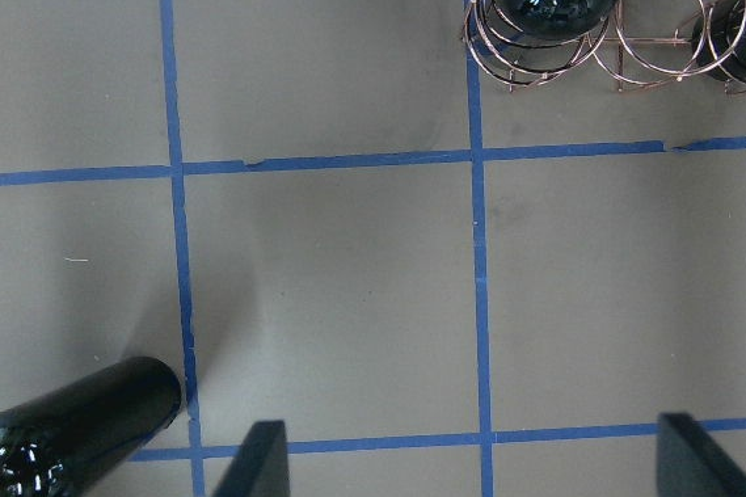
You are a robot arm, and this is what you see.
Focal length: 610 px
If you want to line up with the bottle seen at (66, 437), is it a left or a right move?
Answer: left
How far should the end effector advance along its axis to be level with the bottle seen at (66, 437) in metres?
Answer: 0.189 m
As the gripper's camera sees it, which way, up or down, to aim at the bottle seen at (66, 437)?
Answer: down
